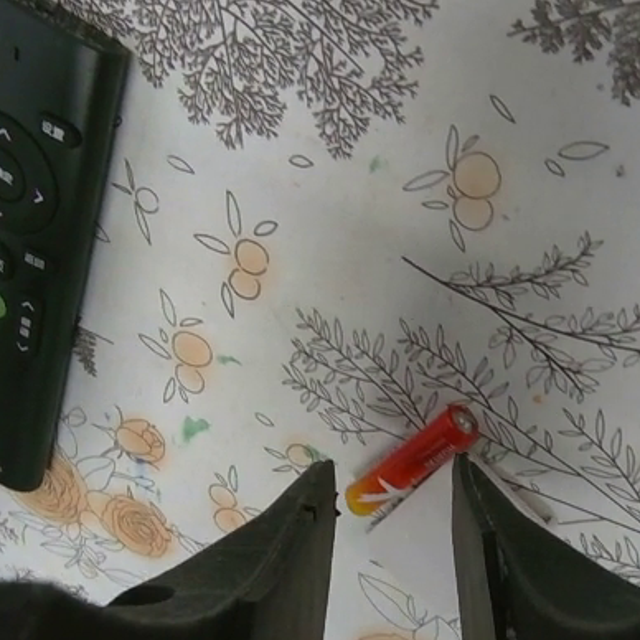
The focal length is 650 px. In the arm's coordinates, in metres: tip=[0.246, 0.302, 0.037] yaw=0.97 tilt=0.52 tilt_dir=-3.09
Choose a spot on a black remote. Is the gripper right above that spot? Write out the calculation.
Black remote: at (42, 76)
Spot straight below the gripper: (416, 441)
Error right in the picture ~ -0.085 m
Error up in the picture ~ 0.084 m
Picture right, in the arm's axes = (cos(yaw), sin(yaw)) = (cos(0.97), sin(0.97)) = (0.565, 0.825)
Picture up, in the arm's axes = (-sin(yaw), cos(yaw)) = (-0.825, 0.565)
Move = error right * picture right + error up * picture up = -0.085 * (0.565, 0.825) + 0.084 * (-0.825, 0.565) = (-0.117, -0.023) m
New position = tip + move = (0.246, 0.302) + (-0.117, -0.023) = (0.129, 0.279) m
Length of the move = sqrt((-0.117)**2 + (-0.023)**2) = 0.119 m
Lined up (within 0.02 m)? 0.119 >= 0.02, so no
